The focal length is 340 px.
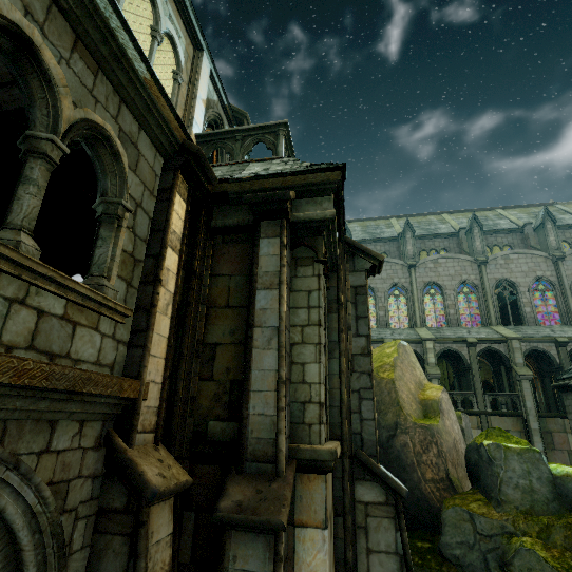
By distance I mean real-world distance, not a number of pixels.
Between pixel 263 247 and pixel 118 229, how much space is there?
2131 millimetres

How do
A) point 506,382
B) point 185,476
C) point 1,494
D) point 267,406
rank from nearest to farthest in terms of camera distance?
point 1,494
point 185,476
point 267,406
point 506,382

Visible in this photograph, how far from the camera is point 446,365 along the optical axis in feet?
145

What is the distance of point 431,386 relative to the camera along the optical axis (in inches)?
413

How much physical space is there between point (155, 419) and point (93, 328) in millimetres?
1381

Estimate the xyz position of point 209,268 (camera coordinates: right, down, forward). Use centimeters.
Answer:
(-129, -29, 561)

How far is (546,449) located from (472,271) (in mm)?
15121

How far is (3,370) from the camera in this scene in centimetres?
216

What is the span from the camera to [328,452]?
4230 mm

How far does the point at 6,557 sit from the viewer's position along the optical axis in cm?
252

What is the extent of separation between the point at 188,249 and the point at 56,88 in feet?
9.36

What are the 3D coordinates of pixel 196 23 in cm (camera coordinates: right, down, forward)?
(-227, -659, 870)

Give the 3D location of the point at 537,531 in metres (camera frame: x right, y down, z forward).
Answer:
(4.22, 4.13, 5.71)

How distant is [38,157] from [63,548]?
3.46 metres

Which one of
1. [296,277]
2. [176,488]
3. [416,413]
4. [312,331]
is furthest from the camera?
[416,413]

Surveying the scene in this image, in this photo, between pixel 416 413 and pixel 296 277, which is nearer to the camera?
pixel 296 277

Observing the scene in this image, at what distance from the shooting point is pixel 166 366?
4189 mm

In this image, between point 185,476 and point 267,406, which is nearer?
point 185,476

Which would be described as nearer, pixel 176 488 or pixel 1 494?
pixel 1 494

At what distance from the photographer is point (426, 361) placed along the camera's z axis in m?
26.7

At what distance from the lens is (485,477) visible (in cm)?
700

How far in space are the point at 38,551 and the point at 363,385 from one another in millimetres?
4990

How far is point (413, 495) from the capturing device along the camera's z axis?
25.8 ft
